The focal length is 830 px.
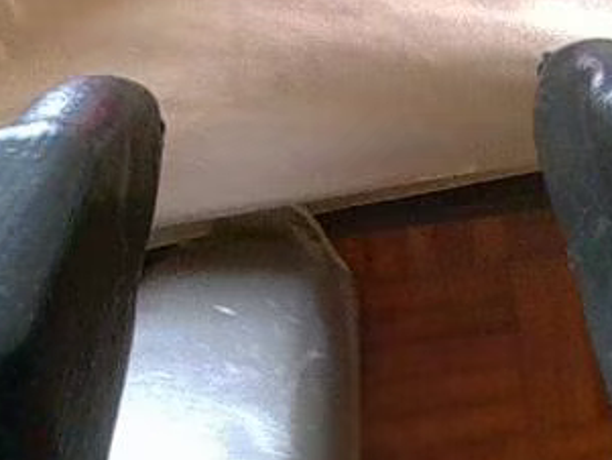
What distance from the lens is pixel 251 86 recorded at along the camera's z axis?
0.606 ft

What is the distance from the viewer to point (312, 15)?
7.02 inches

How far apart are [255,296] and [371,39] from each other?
70 mm

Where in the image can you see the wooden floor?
(505, 389)

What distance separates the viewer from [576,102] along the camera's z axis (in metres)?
0.082

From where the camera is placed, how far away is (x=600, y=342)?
0.082 m

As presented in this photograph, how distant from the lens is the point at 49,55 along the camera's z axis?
18.6 cm

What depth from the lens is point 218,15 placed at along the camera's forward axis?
180mm

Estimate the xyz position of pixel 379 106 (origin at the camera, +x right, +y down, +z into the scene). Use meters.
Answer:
(0.017, -0.028, 0.184)

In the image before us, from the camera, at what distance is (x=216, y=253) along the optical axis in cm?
21.5

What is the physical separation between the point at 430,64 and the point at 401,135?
18 mm

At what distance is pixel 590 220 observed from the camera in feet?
0.269

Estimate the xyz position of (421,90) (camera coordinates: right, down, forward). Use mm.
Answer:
(26, -32, 182)
